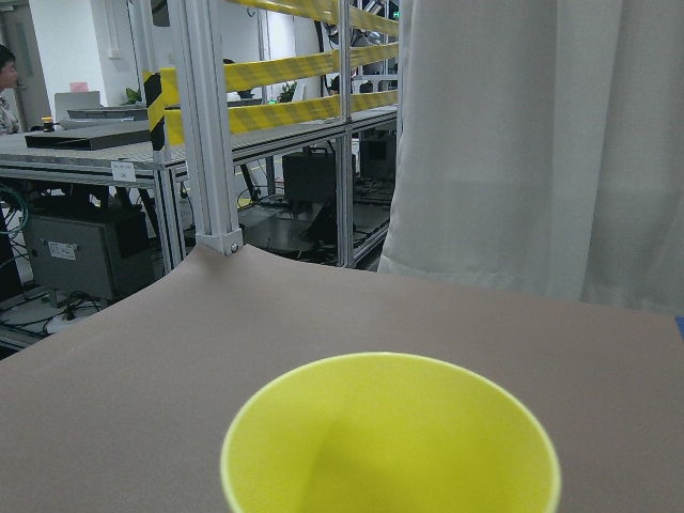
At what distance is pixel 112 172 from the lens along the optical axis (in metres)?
1.330

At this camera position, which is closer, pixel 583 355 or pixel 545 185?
pixel 583 355

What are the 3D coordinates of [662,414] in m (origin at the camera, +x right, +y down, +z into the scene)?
(0.170, 0.083, 0.262)

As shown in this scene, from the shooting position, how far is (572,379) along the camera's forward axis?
29.4cm

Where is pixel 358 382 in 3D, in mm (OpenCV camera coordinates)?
(5, 39, 157)

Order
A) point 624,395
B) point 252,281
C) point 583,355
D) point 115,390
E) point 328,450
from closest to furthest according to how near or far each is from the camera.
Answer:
point 328,450 < point 624,395 < point 115,390 < point 583,355 < point 252,281

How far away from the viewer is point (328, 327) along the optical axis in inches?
14.36

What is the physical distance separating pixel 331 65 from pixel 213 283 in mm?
1875

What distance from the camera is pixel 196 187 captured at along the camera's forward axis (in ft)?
1.519

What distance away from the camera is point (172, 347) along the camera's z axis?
0.345m

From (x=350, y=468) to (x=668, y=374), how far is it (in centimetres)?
23.3

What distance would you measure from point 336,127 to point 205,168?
1.692m

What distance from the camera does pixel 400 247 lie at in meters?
1.031

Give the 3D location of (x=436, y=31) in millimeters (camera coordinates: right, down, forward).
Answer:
(170, -410, 894)

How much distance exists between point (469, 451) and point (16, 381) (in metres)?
0.295

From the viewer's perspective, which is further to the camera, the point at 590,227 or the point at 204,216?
the point at 590,227

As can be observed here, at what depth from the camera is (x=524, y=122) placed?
0.902m

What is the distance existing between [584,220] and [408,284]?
55.1 cm

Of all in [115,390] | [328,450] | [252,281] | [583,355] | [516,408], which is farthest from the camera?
[252,281]

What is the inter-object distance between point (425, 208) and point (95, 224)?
1.336 m

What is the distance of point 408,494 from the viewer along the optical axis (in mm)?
162

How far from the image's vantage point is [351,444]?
161 millimetres

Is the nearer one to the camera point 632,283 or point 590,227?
point 590,227
